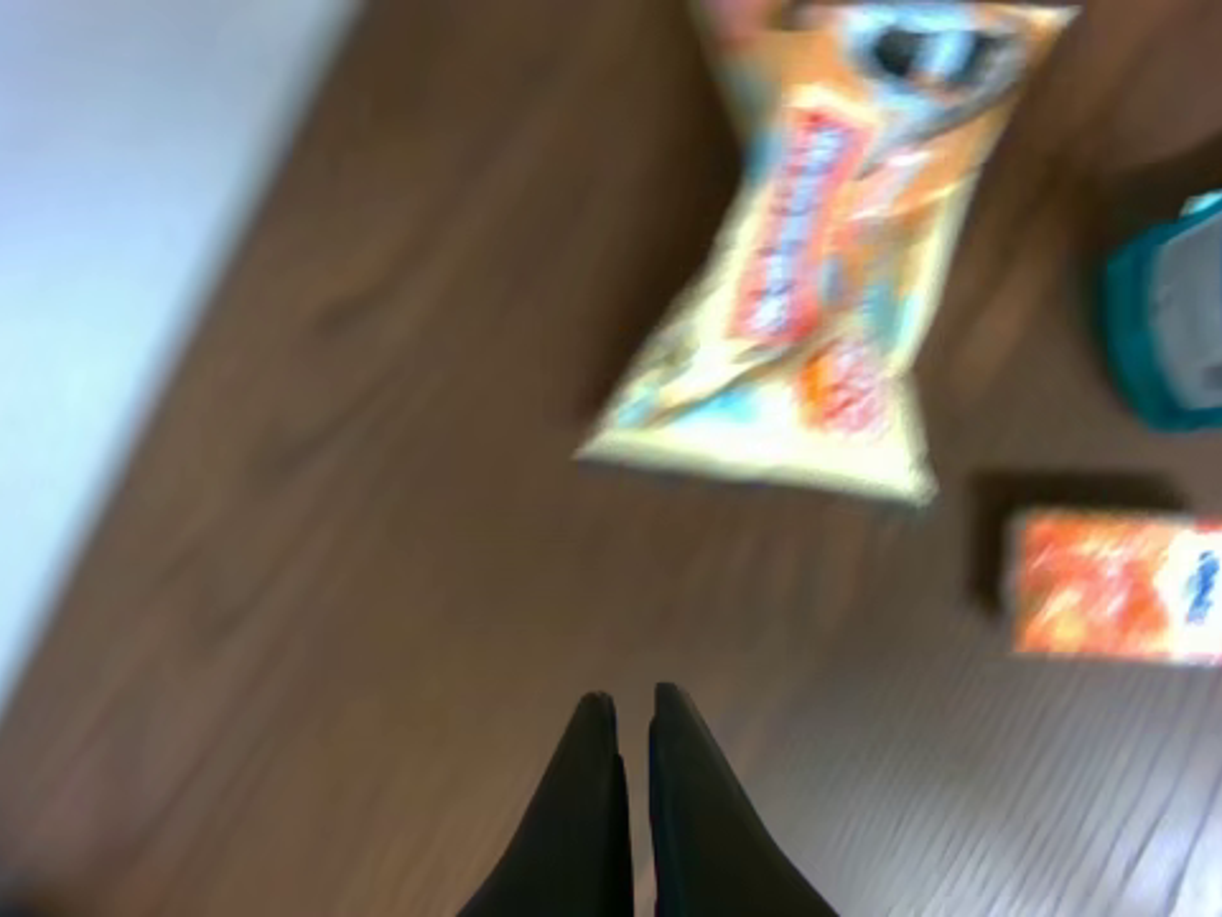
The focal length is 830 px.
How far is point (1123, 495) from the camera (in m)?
0.330
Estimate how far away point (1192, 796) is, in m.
0.323
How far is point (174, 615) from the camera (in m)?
0.431
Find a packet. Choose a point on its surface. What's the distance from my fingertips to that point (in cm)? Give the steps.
Where the fingertips would meet: pixel (609, 758), depth ≈ 9.5 cm
Packet: pixel (1123, 582), depth ≈ 30.4 cm
Forward = object depth - fingertip depth = 30.4 - 9.5 = 20.9 cm
Right of the fingertips ≈ 19.0 cm
Down from the fingertips ≈ 1.2 cm
Total distance = √(forward² + right² + down²) = √(20.9² + 19.0² + 1.2²) = 28.3 cm
